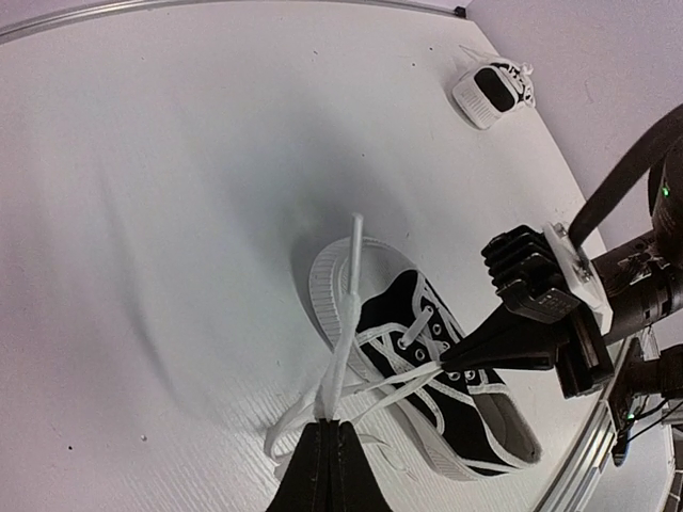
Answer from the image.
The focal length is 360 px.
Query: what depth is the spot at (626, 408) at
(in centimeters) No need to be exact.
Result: 44
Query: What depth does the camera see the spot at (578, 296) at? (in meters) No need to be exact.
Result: 0.12
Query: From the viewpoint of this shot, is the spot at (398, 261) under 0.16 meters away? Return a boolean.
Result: False
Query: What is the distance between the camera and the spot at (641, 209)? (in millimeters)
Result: 519
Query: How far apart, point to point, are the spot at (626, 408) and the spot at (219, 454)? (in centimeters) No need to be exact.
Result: 64
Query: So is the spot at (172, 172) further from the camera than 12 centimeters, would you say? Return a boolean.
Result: True
